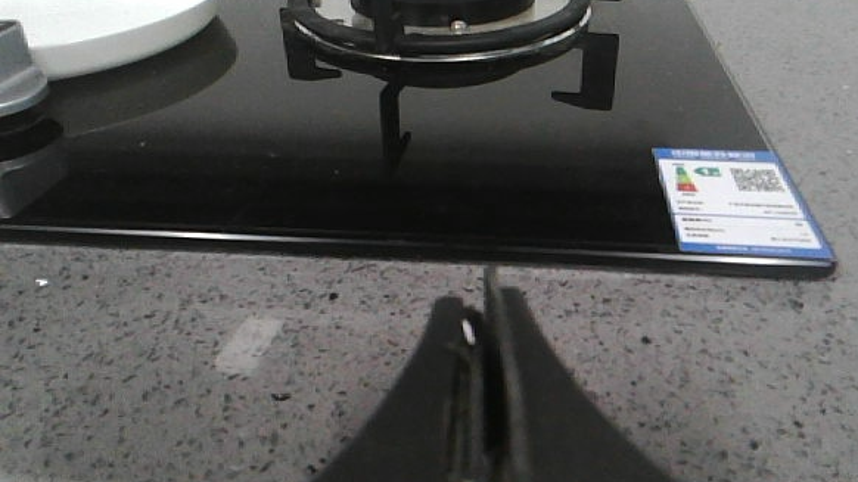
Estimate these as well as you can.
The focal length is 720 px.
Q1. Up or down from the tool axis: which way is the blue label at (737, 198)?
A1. Down

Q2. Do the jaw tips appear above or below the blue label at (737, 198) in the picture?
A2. Below

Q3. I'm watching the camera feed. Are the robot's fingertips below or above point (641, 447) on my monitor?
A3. Above

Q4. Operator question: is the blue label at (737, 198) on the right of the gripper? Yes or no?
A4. Yes

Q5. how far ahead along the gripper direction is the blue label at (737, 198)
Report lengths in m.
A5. 0.136 m

